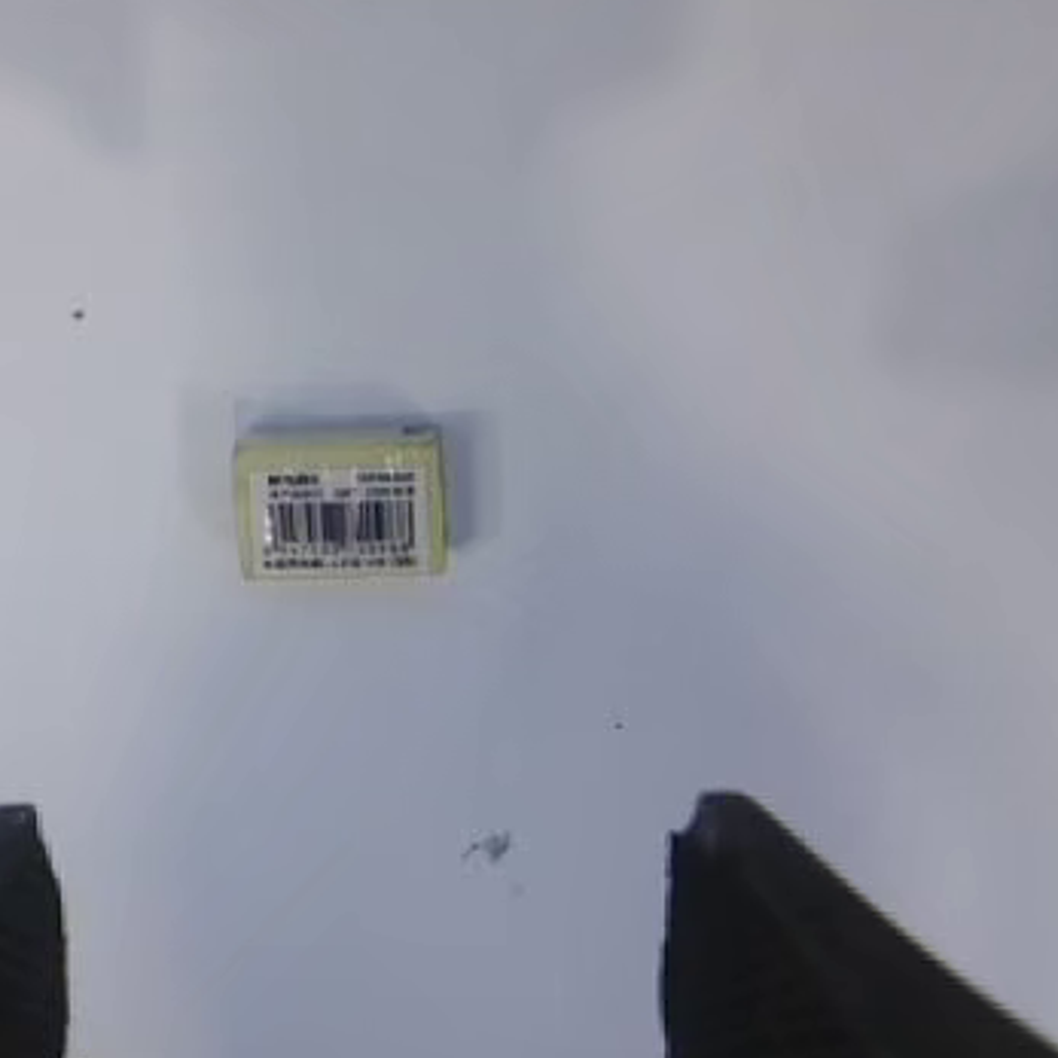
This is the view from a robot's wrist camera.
The eraser has a width of 3.3 centimeters.
From the lens, the eraser is about 22.9 centimeters away.
